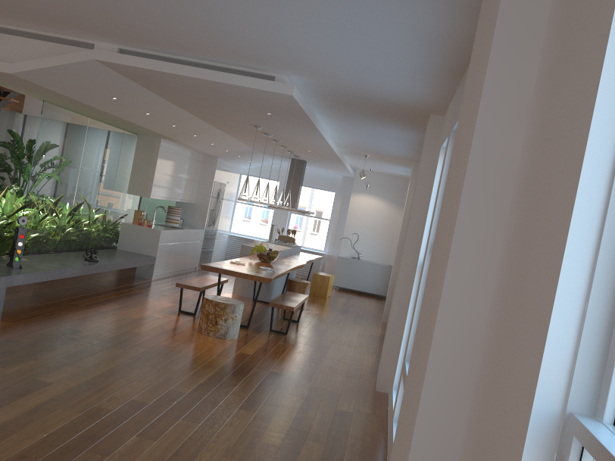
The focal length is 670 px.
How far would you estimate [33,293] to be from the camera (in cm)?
791

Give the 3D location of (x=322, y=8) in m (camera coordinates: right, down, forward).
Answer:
(0.08, -1.24, 3.77)

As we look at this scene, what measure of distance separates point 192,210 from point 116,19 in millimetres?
8487

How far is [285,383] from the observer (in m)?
6.10

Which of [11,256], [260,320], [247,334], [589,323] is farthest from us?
[260,320]

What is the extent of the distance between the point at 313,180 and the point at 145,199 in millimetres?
4940

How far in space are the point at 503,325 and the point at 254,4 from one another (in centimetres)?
301

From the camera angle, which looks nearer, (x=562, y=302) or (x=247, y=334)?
(x=562, y=302)

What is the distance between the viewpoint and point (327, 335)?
8903 mm

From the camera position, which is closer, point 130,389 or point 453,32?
point 453,32

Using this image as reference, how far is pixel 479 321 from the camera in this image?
170cm

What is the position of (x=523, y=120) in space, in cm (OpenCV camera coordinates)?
(55, -28, 169)

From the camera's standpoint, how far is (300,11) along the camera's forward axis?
12.8ft

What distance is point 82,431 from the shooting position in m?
4.13

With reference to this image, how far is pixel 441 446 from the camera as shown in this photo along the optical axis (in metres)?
1.72

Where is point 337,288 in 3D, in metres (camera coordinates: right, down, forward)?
(0.67, 1.29, 15.05)

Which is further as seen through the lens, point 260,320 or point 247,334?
point 260,320

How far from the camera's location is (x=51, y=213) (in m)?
8.75

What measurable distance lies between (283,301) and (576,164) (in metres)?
7.53

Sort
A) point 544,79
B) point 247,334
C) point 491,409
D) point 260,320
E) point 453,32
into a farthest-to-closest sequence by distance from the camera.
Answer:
point 260,320, point 247,334, point 453,32, point 544,79, point 491,409

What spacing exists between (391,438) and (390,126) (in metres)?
4.09

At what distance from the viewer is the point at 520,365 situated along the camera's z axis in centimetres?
123

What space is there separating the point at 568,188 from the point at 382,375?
551 centimetres
